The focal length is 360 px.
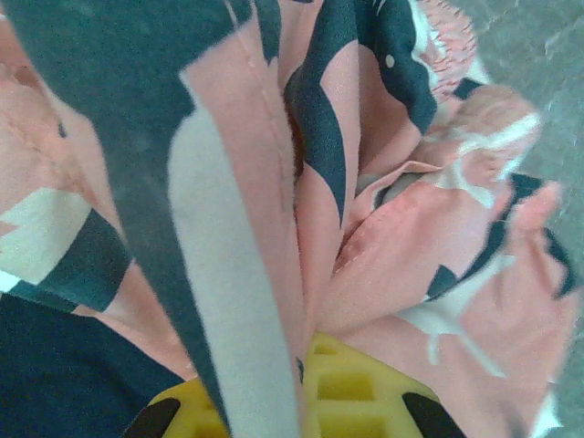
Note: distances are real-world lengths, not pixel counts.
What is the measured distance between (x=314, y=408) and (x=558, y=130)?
26.7cm

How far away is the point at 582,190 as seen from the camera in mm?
231

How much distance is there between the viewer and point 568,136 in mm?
235

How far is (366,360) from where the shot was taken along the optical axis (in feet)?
0.249

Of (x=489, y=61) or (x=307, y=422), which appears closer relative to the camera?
(x=307, y=422)

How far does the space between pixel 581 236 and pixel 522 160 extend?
0.061 meters

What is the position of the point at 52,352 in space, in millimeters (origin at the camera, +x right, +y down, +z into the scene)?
(-186, 105, 281)

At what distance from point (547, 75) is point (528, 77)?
11 mm

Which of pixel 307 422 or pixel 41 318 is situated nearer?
pixel 307 422

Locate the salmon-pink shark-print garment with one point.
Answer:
(411, 247)

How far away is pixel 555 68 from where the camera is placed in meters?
0.240

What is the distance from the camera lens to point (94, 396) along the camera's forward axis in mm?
269

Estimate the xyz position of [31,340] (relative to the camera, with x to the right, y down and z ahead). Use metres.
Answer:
(-0.204, 0.096, 0.283)

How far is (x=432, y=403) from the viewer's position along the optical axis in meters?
0.060

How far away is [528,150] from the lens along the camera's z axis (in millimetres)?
240

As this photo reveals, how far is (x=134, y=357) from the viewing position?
268mm

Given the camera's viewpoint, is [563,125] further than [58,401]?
No
